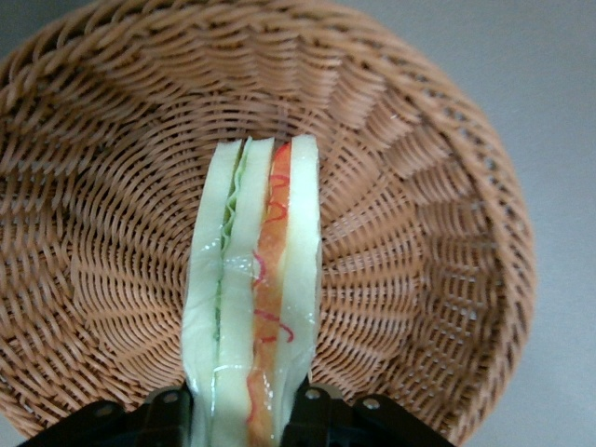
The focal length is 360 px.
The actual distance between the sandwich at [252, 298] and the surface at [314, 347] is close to 3 centimeters.
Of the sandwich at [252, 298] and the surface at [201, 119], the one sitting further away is the surface at [201, 119].
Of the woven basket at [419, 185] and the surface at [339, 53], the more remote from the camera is the woven basket at [419, 185].
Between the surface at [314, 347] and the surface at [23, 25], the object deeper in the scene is the surface at [23, 25].
